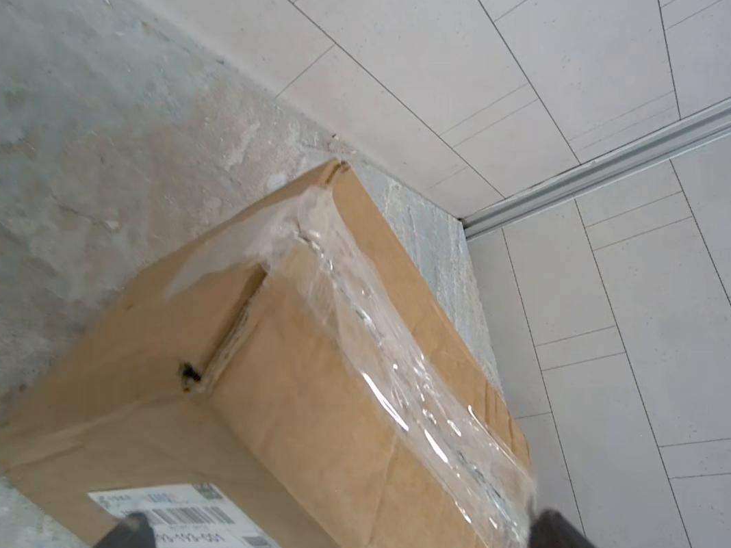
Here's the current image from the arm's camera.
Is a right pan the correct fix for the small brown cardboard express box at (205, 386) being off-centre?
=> no
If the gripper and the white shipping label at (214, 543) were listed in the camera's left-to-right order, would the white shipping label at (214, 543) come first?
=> yes
